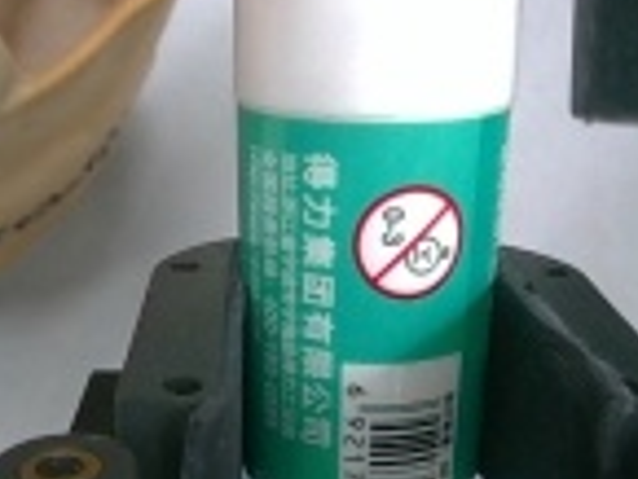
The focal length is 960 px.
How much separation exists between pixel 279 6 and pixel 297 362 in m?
0.034

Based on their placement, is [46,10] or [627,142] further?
[627,142]

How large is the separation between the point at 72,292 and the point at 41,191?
0.143 feet

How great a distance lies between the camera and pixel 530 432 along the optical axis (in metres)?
0.091

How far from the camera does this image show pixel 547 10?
9.73 inches

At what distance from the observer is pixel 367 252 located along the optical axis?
0.090m

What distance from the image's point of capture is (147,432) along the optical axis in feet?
0.254

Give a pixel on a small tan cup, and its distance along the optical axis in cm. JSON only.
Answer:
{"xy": [24, 120], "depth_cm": 12.5}

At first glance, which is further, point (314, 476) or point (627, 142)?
point (627, 142)

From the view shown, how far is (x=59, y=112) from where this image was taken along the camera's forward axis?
0.131m

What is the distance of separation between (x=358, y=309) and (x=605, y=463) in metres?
0.027

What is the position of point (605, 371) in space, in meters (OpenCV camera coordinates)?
(0.024, 0.011, 0.080)

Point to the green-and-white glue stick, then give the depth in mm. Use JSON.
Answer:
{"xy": [371, 230], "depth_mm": 90}

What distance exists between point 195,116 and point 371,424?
0.130 meters

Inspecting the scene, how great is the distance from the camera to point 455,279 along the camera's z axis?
9.3 cm

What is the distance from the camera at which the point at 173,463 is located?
0.078 m

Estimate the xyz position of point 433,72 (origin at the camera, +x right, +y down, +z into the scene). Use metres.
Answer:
(0.010, -0.015, 0.088)

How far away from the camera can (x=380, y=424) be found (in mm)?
94

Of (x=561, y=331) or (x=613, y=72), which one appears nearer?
(x=561, y=331)
